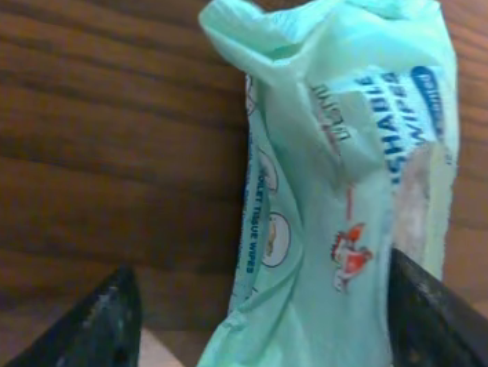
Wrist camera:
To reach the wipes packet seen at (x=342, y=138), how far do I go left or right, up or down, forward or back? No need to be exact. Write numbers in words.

right: eighteen millimetres, then up: thirty-five millimetres, then forward: five millimetres

